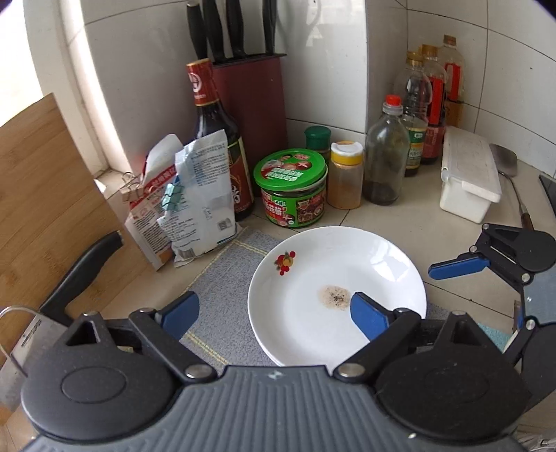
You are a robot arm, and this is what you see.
For this photo, is point (x=283, y=234) or point (x=373, y=288) closer to the camera?
(1) point (x=373, y=288)
(2) point (x=283, y=234)
Answer: 1
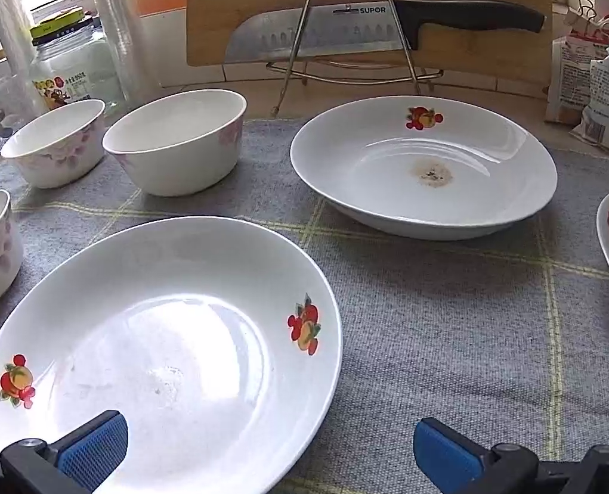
For this photo, is point (x=132, y=53) or point (x=118, y=239) closer to the camera?
(1) point (x=132, y=53)
(2) point (x=118, y=239)
Answer: 2
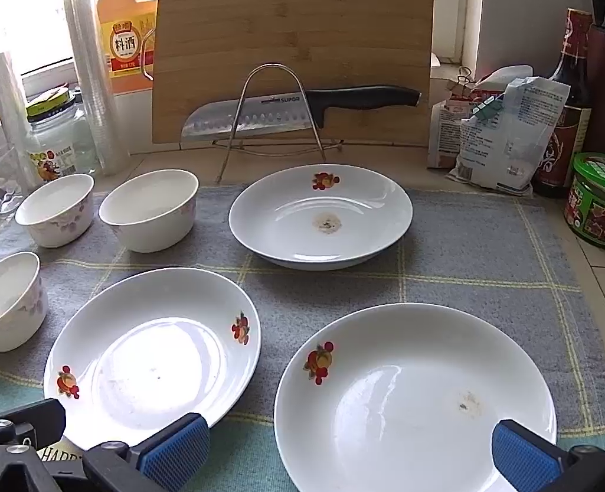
For this photo, is point (x=368, y=279) or point (x=103, y=152) closer to the camera?
(1) point (x=368, y=279)
(2) point (x=103, y=152)
Answer: 1
